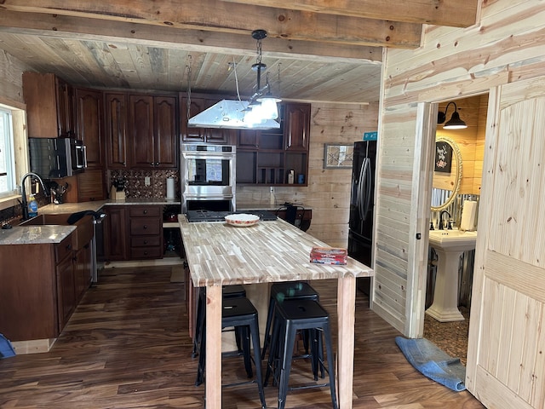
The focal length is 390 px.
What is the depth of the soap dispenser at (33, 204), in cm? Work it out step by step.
Opposite edges: (32, 194), (33, 217)
True size ≈ 22.1 cm
Size in the image = sqrt((33 - 32)^2 + (217 - 194)^2) = 23 px
Distance from the camera = focal length * true size / size in the image = 390 * 22.1 / 23 = 374.7 cm
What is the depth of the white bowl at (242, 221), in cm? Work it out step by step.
Opposite edges: (224, 220), (259, 220)
True size ≈ 30.3 cm
Size in the image = 259 - 224 = 35 px
Distance from the camera = focal length * true size / size in the image = 390 * 30.3 / 35 = 337.6 cm
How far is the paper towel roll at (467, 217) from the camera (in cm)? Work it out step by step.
Opposite edges: (470, 200), (466, 231)
True size ≈ 29.0 cm
Size in the image = sqrt((470 - 466)^2 + (231 - 200)^2) = 31 px
Distance from the camera = focal length * true size / size in the image = 390 * 29.0 / 31 = 364.8 cm
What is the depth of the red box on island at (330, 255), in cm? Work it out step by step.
Opposite edges: (309, 255), (347, 256)
True size ≈ 21.6 cm
Size in the image = sqrt((347 - 309)^2 + (256 - 255)^2) = 38 px
Distance from the camera = focal length * true size / size in the image = 390 * 21.6 / 38 = 221.7 cm
